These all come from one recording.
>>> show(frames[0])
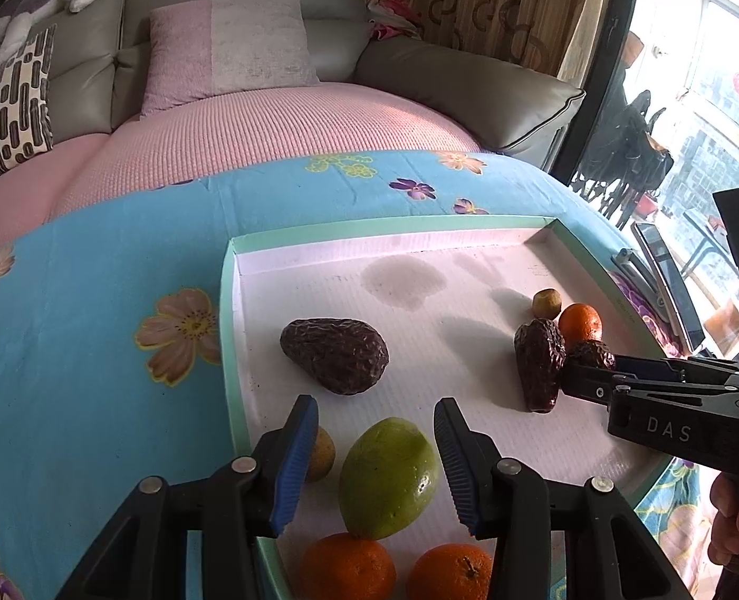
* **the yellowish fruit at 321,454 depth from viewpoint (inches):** 4.9
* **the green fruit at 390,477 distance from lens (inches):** 3.8
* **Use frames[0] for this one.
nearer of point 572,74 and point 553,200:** point 553,200
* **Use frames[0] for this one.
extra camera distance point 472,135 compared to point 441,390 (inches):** 14.8
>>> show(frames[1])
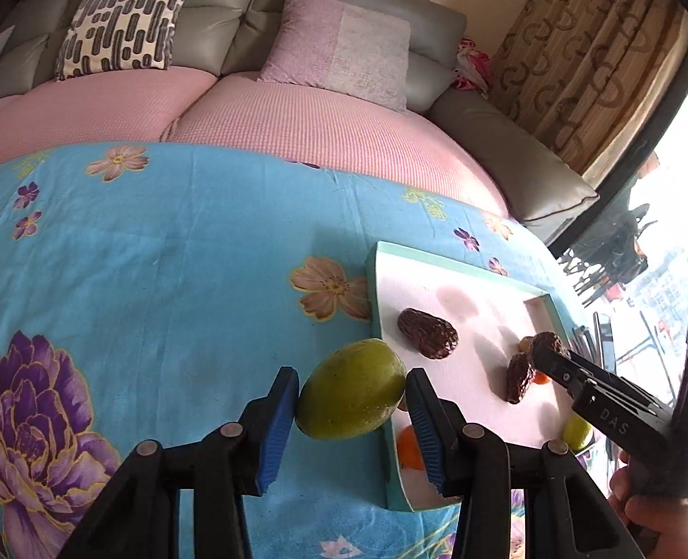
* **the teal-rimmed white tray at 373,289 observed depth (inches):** 9.8
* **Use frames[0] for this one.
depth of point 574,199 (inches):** 15.8
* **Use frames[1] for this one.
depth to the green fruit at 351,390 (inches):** 4.0
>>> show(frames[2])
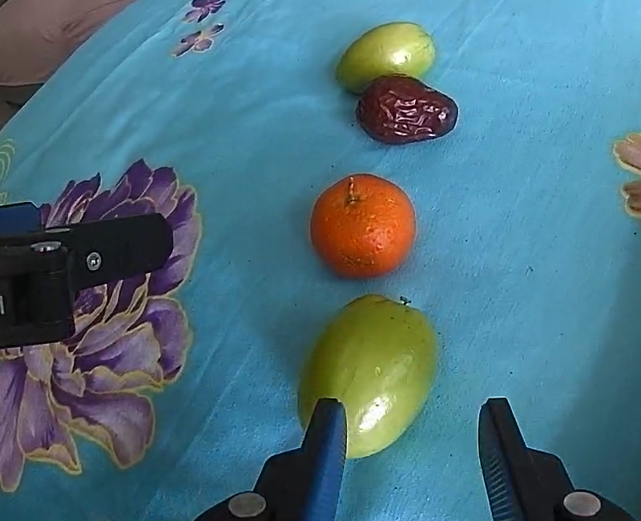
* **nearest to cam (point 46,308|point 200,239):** point 46,308
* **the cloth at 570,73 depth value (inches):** 8.4
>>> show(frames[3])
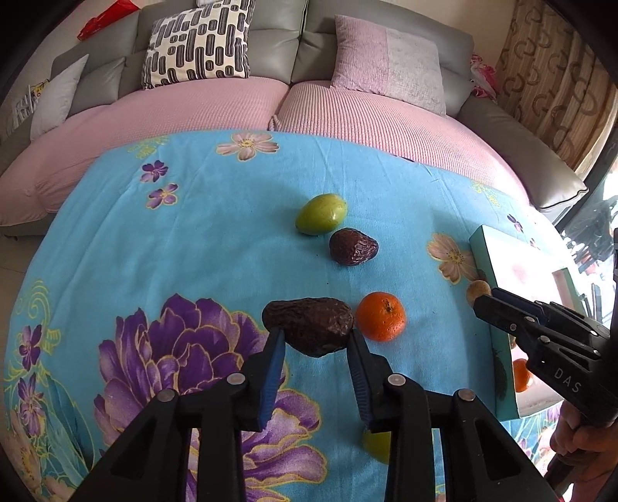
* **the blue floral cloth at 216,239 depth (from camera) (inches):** 8.0
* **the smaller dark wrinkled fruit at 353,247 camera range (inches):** 7.8
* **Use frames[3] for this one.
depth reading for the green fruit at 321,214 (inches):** 8.3
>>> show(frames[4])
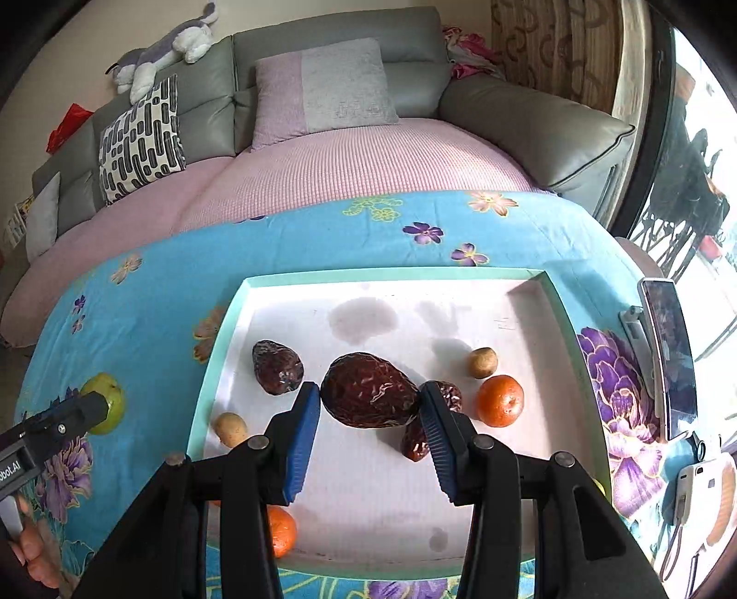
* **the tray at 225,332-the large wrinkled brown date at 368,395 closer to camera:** large wrinkled brown date
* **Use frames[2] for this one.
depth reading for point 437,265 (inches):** 7.0
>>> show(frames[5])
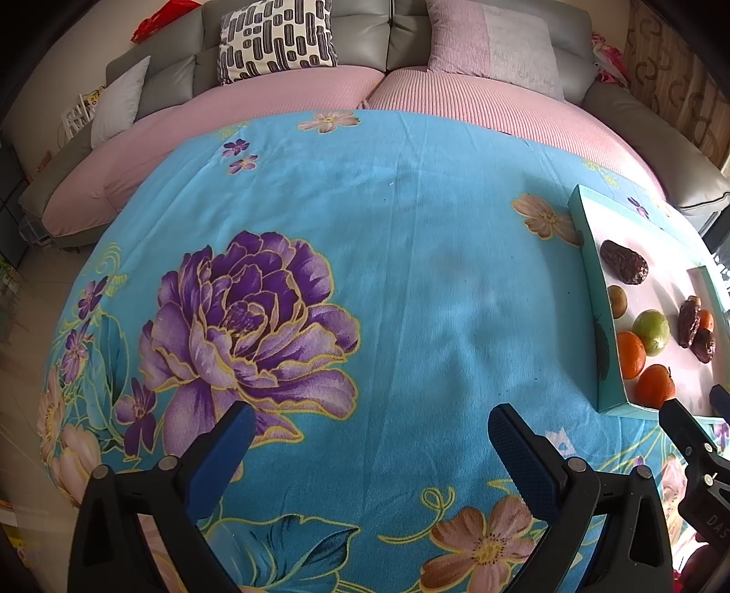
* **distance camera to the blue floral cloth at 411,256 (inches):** 8.0
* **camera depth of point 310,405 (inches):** 6.1
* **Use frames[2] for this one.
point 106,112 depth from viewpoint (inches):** 13.1
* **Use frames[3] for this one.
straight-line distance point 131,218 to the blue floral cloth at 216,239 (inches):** 4.5
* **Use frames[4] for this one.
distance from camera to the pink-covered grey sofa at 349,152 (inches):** 19.4
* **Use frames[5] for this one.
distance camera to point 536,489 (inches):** 2.4
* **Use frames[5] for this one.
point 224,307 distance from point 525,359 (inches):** 8.3
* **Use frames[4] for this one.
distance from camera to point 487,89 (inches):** 21.8
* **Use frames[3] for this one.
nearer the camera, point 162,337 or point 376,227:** point 162,337
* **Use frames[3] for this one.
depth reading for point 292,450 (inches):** 5.0
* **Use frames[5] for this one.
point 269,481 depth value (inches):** 5.1
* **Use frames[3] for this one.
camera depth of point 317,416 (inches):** 5.6
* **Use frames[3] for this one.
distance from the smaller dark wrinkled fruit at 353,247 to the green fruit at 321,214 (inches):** 1.7
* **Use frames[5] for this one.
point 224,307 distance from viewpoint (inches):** 7.2
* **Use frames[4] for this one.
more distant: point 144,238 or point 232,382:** point 144,238
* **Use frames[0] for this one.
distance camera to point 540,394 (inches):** 6.1
